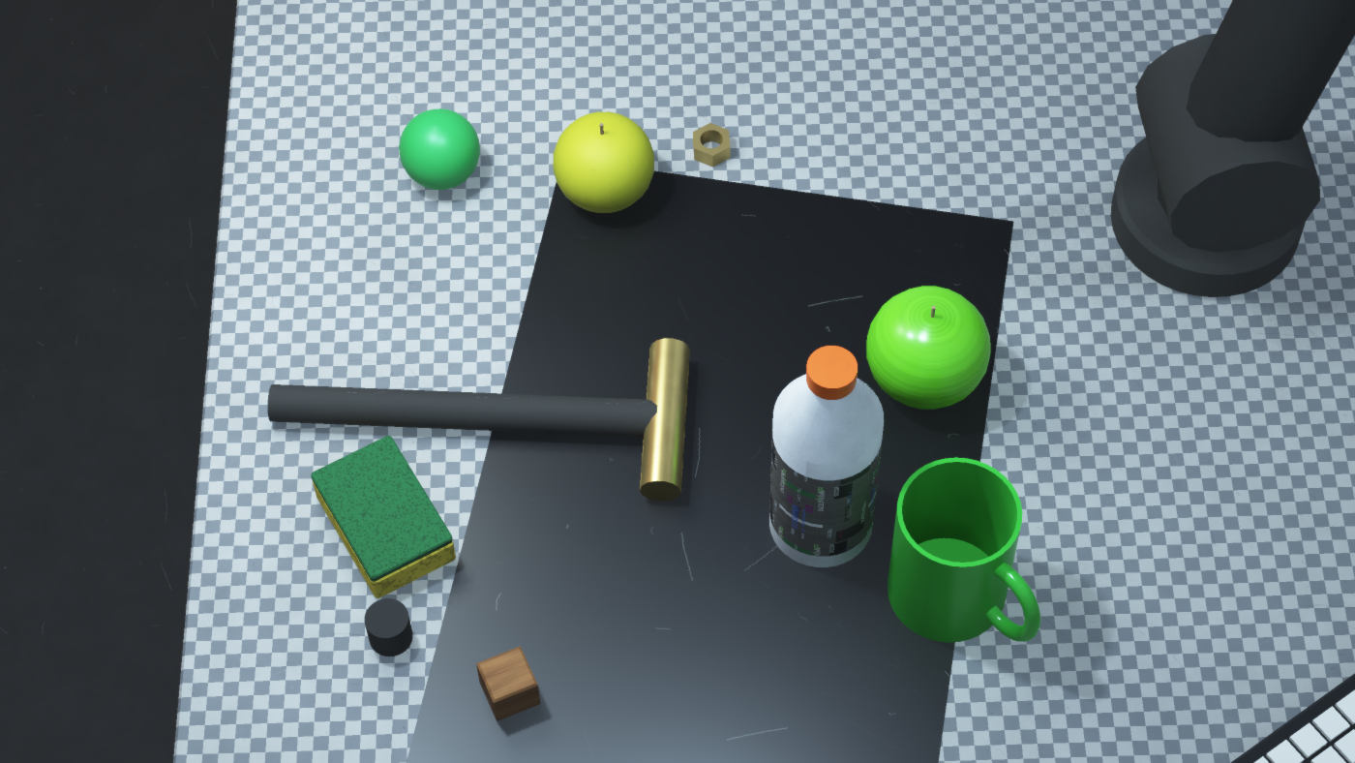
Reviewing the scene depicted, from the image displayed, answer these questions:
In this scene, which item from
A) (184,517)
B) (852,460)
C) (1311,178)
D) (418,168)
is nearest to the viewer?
(852,460)

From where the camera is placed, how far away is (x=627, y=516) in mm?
1674

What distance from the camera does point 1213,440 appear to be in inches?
66.95

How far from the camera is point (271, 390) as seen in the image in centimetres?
169.9

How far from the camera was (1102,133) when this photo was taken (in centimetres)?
183.8

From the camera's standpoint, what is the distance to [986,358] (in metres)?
1.680

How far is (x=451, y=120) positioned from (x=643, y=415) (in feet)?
0.859

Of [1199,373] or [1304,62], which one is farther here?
[1199,373]

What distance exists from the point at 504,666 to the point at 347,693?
0.343ft

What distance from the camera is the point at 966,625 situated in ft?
5.265

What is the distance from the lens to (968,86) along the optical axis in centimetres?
186.2

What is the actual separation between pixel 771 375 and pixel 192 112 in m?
1.303

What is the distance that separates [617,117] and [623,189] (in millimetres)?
52

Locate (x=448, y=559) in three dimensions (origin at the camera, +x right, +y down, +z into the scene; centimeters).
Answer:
(-14.7, 11.4, 165.2)

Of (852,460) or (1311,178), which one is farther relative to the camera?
(1311,178)

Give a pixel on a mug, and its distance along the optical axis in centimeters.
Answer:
[958,531], 164.8 centimeters

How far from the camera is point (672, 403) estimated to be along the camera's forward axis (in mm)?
1690

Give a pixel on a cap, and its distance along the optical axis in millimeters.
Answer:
[388,627], 1604 millimeters

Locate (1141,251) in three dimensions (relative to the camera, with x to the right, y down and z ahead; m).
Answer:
(0.317, -0.089, 1.753)
